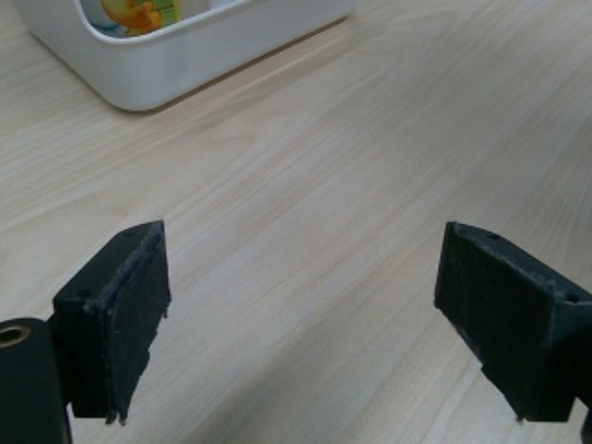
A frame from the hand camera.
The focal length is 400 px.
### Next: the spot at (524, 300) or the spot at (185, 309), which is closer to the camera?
the spot at (524, 300)

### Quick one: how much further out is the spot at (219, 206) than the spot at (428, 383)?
3.2cm

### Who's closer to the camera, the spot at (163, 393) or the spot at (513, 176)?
the spot at (163, 393)

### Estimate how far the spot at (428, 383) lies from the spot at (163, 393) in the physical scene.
10.3cm

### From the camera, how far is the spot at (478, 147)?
25.0cm

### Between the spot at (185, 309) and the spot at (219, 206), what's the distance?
5.5cm

